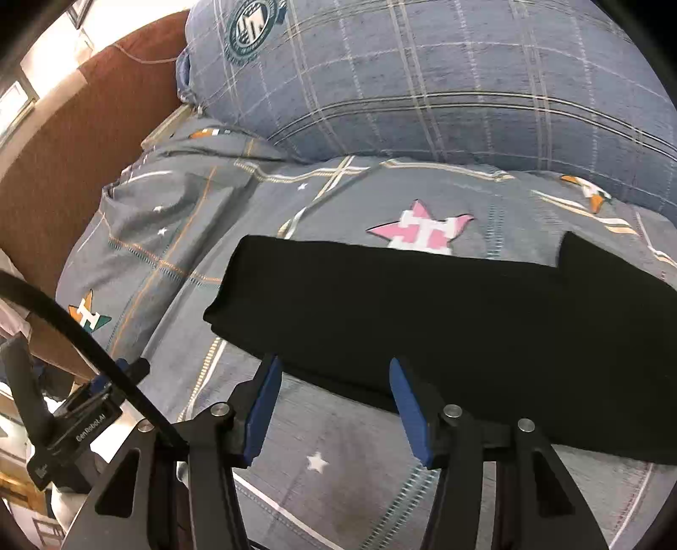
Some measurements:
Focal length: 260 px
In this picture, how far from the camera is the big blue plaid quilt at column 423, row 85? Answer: The big blue plaid quilt at column 423, row 85 sits about 23.4 cm away.
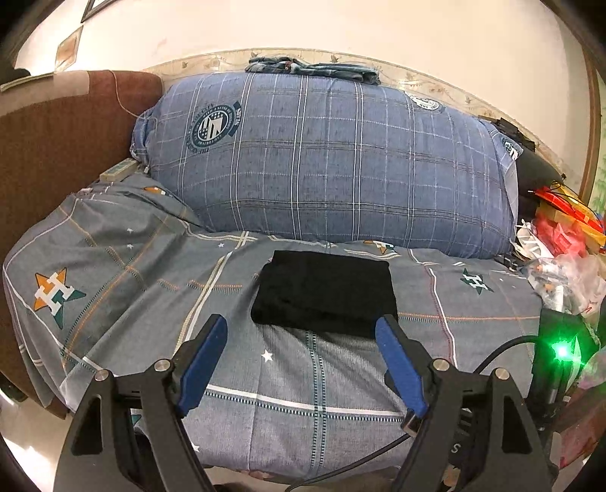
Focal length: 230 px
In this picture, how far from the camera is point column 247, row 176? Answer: Point column 247, row 176 sits about 56.3 cm away.
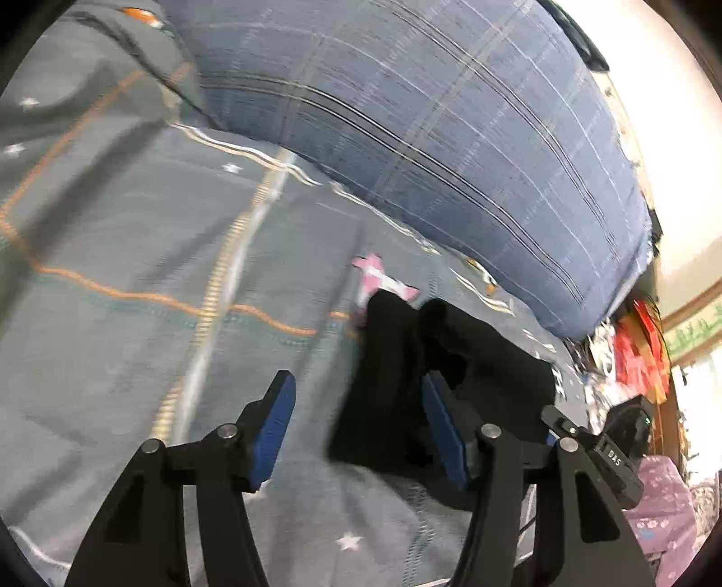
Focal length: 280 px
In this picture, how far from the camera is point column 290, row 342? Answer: Point column 290, row 342 sits about 17.9 cm away.
